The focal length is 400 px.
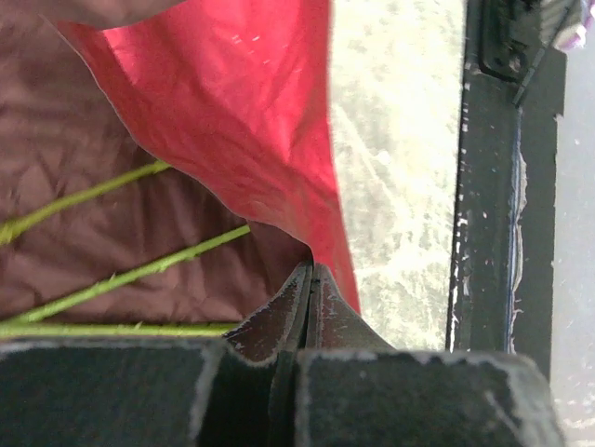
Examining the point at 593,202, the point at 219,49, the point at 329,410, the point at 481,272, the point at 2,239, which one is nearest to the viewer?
the point at 329,410

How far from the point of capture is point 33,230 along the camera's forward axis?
23.2cm

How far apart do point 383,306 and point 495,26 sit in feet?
0.90

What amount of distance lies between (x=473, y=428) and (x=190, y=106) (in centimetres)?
25.1

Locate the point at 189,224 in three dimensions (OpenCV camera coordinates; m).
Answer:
(-0.067, 0.001, 0.259)

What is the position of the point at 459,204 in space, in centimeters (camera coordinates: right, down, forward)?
(14.0, -1.6, 33.4)

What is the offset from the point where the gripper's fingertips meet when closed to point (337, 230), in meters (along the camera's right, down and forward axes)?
(0.022, -0.013, 0.141)

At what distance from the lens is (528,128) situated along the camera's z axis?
36.1 centimetres

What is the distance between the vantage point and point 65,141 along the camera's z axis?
0.24m

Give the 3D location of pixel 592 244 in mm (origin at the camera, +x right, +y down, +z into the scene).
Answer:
(303, 21, 384)

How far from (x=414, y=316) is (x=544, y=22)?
1.021 feet

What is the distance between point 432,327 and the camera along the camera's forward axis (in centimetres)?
31.8

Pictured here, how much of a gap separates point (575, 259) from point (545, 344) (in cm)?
9.1

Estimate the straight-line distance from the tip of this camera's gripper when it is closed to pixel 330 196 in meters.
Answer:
0.15

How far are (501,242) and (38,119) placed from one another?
0.35m

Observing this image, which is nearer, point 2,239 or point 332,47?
point 2,239

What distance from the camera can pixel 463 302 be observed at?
329 millimetres

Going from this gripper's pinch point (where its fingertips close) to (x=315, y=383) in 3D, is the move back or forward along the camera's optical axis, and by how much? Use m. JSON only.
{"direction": "back", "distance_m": 0.116}

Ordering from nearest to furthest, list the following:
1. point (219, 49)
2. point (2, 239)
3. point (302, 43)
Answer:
point (2, 239)
point (219, 49)
point (302, 43)

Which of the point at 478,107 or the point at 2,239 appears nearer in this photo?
the point at 2,239

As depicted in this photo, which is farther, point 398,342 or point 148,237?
point 398,342

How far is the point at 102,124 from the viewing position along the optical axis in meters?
0.25

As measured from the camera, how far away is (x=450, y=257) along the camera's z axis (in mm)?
328

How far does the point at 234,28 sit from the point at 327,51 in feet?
0.24

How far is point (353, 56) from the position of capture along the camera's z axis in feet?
1.01

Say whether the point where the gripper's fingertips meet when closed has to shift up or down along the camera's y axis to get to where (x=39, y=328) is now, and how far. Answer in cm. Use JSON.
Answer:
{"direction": "down", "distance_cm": 3.9}

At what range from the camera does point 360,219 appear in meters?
0.30
